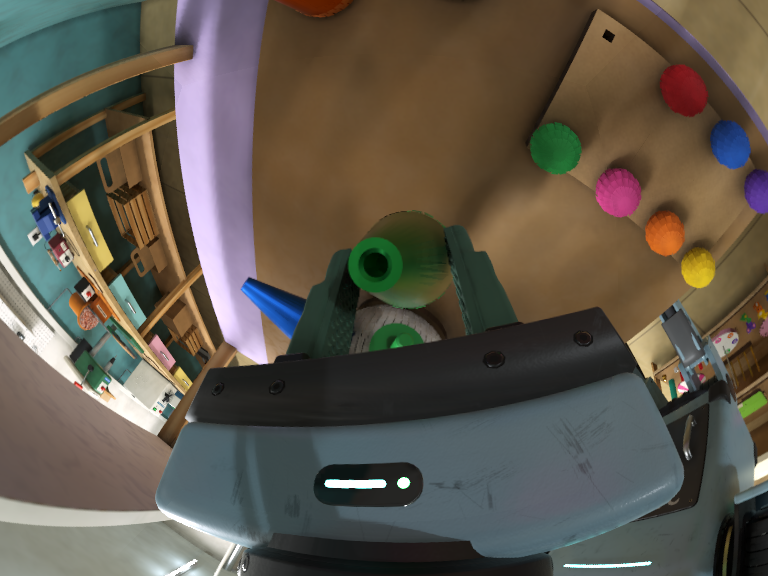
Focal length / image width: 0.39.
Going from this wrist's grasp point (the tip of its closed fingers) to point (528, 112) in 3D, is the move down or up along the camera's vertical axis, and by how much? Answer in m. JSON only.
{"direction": "up", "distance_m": 0.107}

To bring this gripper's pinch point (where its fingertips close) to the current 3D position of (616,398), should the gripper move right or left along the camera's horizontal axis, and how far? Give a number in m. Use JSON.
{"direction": "right", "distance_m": 0.033}

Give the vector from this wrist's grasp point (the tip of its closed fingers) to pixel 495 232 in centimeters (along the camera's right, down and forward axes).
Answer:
(8.9, -3.1, 9.5)

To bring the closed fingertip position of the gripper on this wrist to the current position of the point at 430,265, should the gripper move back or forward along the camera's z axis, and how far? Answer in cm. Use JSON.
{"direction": "back", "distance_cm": 4.2}

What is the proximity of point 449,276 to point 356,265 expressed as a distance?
0.090 meters

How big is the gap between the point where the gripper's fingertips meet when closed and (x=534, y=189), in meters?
0.138

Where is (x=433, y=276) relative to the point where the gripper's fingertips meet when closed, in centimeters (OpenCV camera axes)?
(1.2, 1.3, -3.1)

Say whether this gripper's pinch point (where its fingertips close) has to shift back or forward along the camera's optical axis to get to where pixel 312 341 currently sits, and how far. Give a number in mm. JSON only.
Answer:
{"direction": "back", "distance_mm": 55}

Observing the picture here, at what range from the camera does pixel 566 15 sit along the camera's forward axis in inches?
4.29

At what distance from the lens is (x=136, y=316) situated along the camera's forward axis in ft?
4.419

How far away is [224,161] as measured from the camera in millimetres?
308

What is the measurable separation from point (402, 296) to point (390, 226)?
0.081ft

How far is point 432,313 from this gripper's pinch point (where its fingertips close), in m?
0.205

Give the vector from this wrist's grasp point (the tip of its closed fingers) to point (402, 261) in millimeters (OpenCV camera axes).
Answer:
(-4, 10, -72)

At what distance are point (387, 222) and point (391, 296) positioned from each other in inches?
1.41

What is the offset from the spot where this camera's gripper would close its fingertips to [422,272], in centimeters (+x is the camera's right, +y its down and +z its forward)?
(0.4, 1.2, -5.1)

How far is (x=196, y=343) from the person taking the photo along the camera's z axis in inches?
97.05

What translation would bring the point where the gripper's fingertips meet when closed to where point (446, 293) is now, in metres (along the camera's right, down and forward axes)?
(0.059, 0.023, 0.165)

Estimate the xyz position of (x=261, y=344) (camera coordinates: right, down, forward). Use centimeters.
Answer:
(-27.8, 12.8, 62.9)

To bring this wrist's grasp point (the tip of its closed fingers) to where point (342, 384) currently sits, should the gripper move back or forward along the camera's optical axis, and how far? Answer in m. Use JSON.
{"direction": "back", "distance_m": 0.089}
